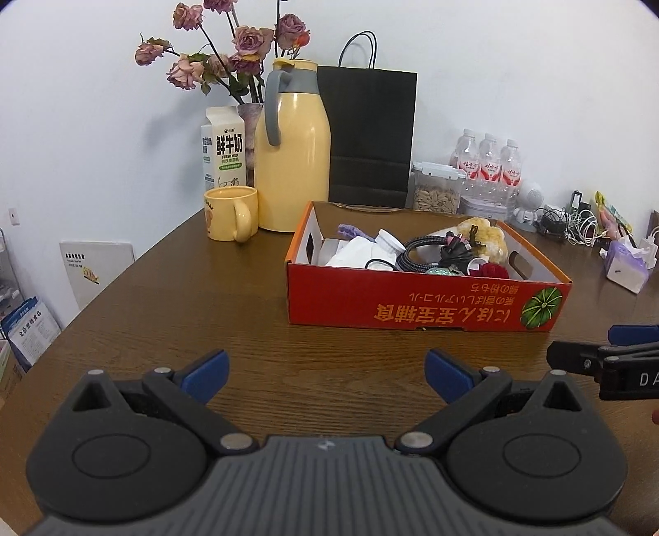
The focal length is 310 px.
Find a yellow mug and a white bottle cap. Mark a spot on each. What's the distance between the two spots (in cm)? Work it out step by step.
Yellow mug: pixel (230, 207), depth ≈ 47.1 cm
White bottle cap: pixel (385, 239), depth ≈ 36.8 cm
Gap in the image plane ≈ 23.7 cm
Depth gap = 47.1 − 36.8 = 10.3 cm
Total distance = √(gap in the image plane² + depth gap²) = √(23.7² + 10.3²) = 25.8 cm
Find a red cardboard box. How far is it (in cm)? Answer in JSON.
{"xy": [323, 295], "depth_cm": 29.2}
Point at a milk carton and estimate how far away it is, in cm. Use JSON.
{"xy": [223, 131], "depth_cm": 53.4}
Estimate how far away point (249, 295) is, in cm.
36.2
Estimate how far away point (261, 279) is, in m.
0.398
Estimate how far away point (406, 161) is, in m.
0.602
